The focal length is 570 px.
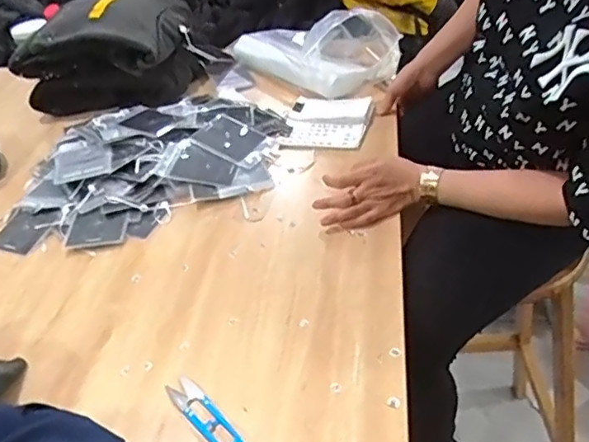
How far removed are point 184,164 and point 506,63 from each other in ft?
1.618

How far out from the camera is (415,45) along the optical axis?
1398mm

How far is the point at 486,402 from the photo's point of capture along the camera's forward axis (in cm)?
145.8

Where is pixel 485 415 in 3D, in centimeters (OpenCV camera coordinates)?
(46.1, 46.9, 141.7)

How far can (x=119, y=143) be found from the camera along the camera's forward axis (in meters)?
0.936

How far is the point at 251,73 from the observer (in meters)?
1.198

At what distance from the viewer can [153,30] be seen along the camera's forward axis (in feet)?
3.538

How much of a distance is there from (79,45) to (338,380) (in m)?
0.792

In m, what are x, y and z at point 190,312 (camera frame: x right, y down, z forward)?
(-0.127, 0.112, 0.702)

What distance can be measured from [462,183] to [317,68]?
407 millimetres

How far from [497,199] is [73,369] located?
538 millimetres

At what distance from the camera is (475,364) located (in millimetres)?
1445

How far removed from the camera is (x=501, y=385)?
4.745ft

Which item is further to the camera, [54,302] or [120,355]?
[54,302]

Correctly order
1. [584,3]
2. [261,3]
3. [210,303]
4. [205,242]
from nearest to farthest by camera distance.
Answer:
[584,3] → [210,303] → [205,242] → [261,3]

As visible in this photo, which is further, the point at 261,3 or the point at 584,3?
the point at 261,3

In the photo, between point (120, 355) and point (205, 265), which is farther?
point (205, 265)

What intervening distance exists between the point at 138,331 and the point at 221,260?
14.5 cm

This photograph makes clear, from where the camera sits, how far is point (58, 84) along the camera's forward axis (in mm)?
1102

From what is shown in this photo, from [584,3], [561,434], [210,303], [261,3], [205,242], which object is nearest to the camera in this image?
[584,3]

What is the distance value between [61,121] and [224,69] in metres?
0.354

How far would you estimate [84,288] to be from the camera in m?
0.757

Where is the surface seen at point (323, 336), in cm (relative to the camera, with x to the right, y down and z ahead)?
(3.3, 13.1, 65.4)
